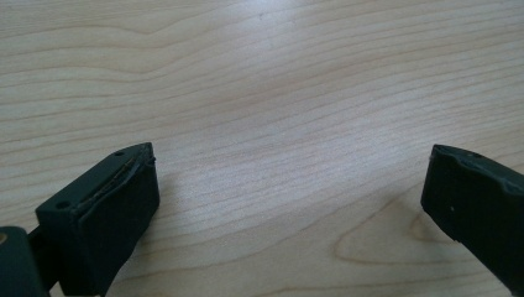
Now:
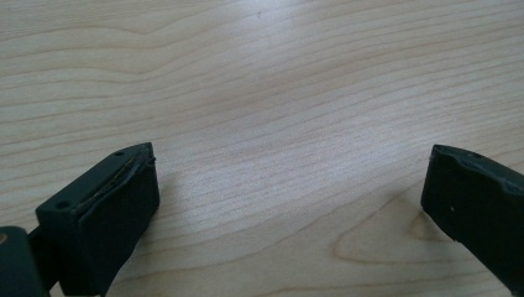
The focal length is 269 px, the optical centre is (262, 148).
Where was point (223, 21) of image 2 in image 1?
[225, 22]
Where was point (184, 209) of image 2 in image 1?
[186, 209]
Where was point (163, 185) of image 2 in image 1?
[164, 184]
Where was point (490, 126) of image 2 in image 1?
[487, 130]
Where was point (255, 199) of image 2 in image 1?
[256, 200]
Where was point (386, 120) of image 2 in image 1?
[386, 122]
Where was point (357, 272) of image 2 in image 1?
[358, 273]
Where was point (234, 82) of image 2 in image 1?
[236, 83]
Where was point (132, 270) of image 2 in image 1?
[134, 269]
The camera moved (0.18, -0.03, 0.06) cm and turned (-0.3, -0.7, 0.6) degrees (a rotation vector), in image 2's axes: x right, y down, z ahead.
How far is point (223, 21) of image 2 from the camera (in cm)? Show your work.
Match in image 1: (225, 22)
Lens distortion: small
Corrected for the turn = (225, 22) rotated by (0.3, 0.7, -0.6) degrees = (227, 21)
Shift in x = 227 - 223 = 4 px, too small to triangulate
Depth: about 13.4 cm
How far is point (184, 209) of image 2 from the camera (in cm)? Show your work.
Match in image 1: (186, 209)
Lens distortion: small
Corrected for the turn = (186, 209) rotated by (0.3, 0.7, -0.6) degrees = (190, 208)
Shift in x = 190 - 184 = 6 px, too small to triangulate
Depth: about 9.5 cm
